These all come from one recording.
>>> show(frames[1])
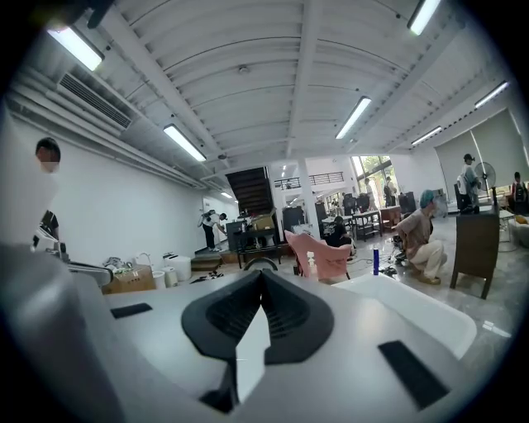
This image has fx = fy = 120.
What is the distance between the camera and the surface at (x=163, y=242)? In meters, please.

2.42 m.

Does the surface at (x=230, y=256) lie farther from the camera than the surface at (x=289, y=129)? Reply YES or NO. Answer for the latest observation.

YES.

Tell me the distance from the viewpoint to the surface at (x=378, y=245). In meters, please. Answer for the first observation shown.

2.34 m.

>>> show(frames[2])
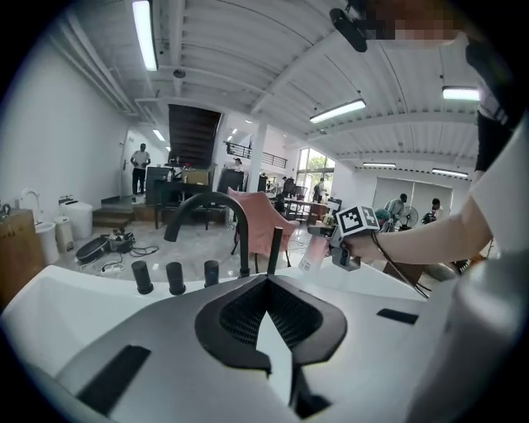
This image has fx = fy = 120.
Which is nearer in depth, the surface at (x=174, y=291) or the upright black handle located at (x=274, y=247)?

The surface at (x=174, y=291).

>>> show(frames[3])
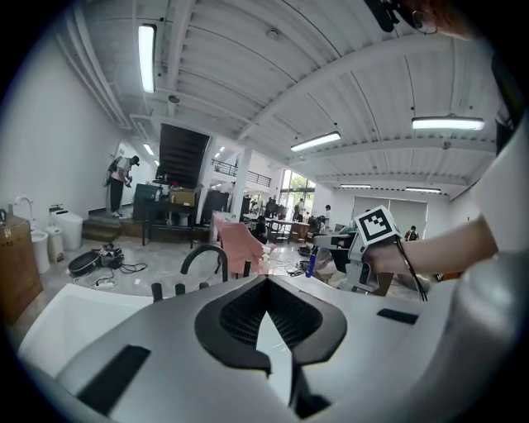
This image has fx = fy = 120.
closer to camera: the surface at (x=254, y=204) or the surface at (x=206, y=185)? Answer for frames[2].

The surface at (x=254, y=204).

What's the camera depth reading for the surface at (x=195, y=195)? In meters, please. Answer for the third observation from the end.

4.25 m.

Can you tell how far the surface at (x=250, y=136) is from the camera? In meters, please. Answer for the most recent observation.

3.10 m.

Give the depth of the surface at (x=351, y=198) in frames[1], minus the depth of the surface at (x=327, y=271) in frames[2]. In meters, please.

3.03 m.

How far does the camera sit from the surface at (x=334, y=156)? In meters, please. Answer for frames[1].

3.41 m.

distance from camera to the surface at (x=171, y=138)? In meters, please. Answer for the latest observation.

2.62 m.

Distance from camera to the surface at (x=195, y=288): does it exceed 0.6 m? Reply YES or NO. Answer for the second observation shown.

NO.

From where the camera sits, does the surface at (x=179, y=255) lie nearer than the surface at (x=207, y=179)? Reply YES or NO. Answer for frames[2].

YES.

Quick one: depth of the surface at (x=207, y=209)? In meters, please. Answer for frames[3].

3.07 m.

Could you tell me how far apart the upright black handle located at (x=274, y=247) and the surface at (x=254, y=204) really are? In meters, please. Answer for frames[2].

0.65 m.

